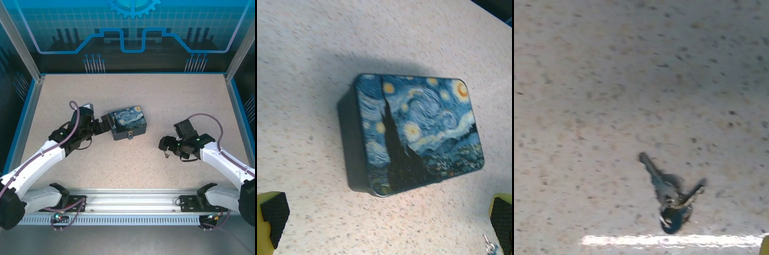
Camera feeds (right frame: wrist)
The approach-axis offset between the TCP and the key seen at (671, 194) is 5.7 cm.
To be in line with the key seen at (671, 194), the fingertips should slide 2.1 cm right.
